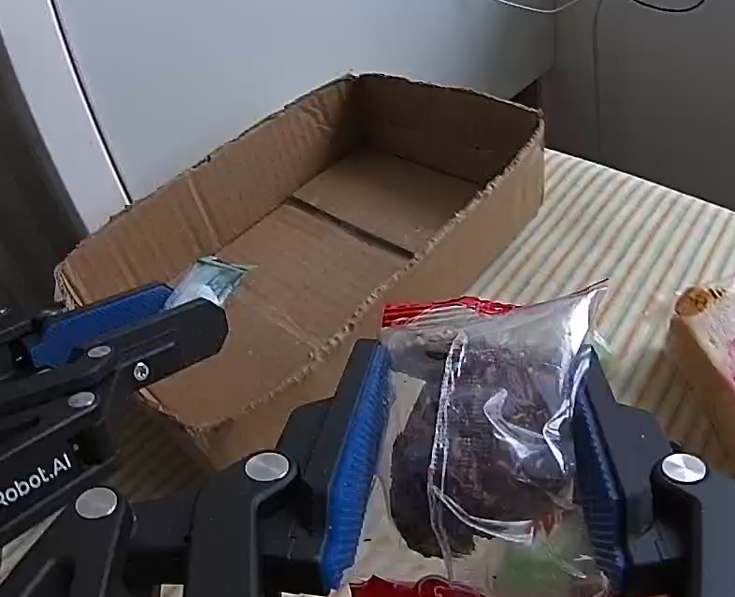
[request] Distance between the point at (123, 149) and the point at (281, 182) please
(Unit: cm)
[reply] 12 centimetres or so.
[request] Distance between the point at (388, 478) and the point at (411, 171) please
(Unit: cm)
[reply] 31 centimetres or so.
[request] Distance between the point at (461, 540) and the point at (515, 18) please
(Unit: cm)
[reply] 68 centimetres or so.
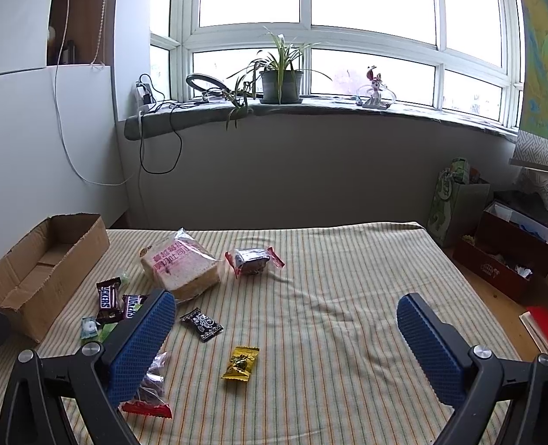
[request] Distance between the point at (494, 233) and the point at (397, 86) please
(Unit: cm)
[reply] 113 centimetres or so.
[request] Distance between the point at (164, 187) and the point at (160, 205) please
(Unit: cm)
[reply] 7 centimetres or so.
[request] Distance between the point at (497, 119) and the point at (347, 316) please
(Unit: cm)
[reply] 212 centimetres or so.
